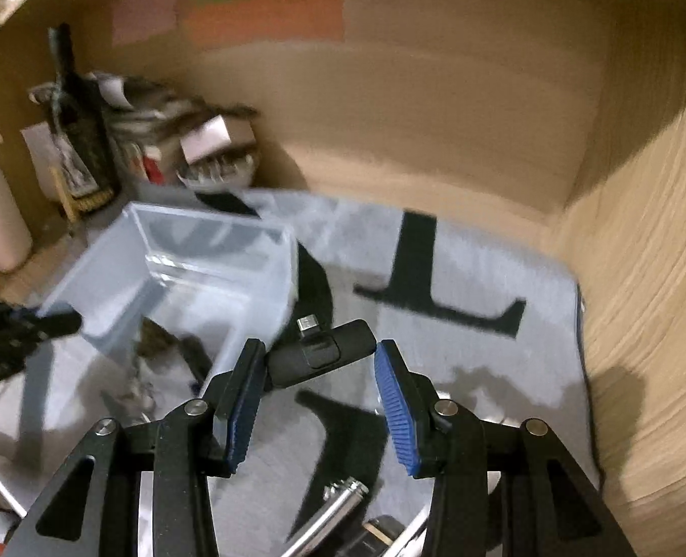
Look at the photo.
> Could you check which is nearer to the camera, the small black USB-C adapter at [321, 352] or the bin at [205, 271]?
The small black USB-C adapter sits closer.
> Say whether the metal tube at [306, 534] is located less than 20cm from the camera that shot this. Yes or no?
yes
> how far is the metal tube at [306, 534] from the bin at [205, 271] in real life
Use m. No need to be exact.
Best guess: 0.23m.
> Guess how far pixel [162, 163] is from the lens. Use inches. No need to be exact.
About 13in from the camera.
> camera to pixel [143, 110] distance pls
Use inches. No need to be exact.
Its depth is about 11in.
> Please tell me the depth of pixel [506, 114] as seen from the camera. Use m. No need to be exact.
Pixel [506, 114] sits about 0.29m away.
